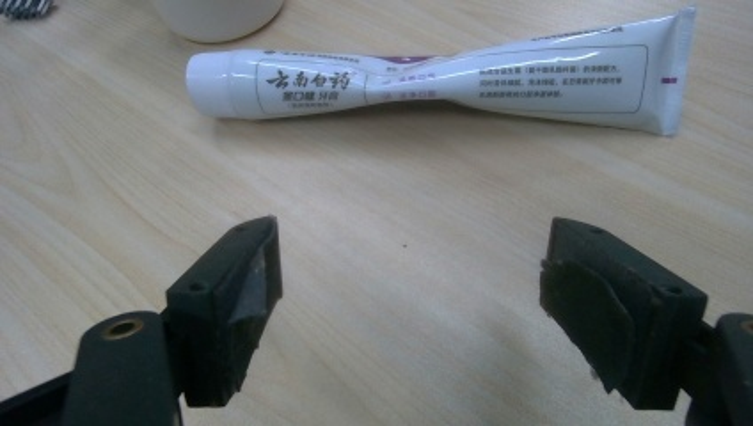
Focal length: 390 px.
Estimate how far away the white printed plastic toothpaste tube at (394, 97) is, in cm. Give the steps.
True size ~ 19.0 cm
Edges: (211, 115), (685, 70)
Apparent size = sqrt((685 - 211)**2 + (115 - 70)**2) = 476 px
Distance from the camera = focal length * true size / apparent size = 390 * 19.0 / 476 = 15.6 cm
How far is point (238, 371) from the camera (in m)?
0.070
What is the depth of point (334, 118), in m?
0.175
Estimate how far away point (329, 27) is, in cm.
20.7
